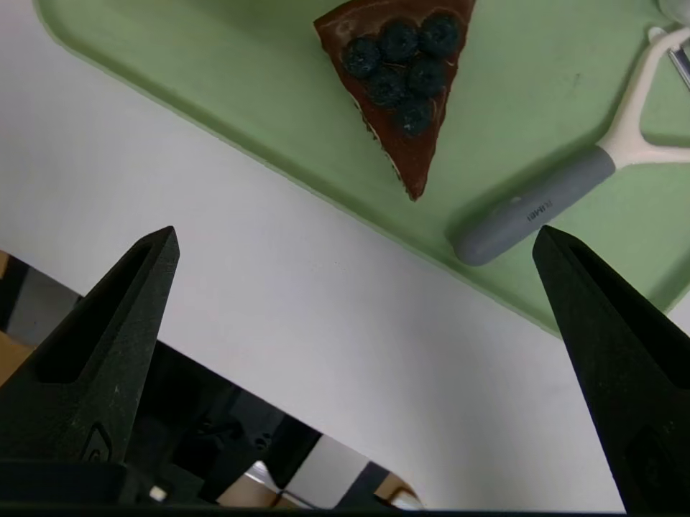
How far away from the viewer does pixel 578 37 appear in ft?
0.762

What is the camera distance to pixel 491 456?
1.001ft

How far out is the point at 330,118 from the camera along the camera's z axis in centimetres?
25.2

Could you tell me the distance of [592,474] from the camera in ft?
0.993

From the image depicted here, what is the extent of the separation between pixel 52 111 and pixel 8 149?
41 millimetres

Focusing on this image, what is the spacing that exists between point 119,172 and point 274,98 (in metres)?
0.105

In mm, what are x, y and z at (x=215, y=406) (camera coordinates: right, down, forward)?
(-89, 101, 311)

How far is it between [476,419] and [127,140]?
0.273 meters

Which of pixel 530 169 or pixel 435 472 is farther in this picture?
pixel 435 472

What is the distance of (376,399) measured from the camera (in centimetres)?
30.0

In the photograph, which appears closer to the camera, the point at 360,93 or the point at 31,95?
the point at 360,93

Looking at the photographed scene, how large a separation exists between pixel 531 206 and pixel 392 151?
78 millimetres

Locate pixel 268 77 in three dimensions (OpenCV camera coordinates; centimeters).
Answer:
(-4.1, -9.7, 24.8)

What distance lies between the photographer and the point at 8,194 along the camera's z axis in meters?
0.281

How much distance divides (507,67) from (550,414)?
0.204 metres

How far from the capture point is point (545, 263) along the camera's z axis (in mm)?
116

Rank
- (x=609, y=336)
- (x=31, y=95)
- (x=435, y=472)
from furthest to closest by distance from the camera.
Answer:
(x=435, y=472) → (x=31, y=95) → (x=609, y=336)

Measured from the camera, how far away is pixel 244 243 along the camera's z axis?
0.277m

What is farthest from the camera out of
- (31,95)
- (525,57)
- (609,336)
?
(31,95)

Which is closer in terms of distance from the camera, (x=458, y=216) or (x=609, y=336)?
(x=609, y=336)

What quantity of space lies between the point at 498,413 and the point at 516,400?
14 mm

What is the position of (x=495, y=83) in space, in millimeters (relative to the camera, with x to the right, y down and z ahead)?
(76, -88, 241)

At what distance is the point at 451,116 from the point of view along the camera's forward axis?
24.7 cm
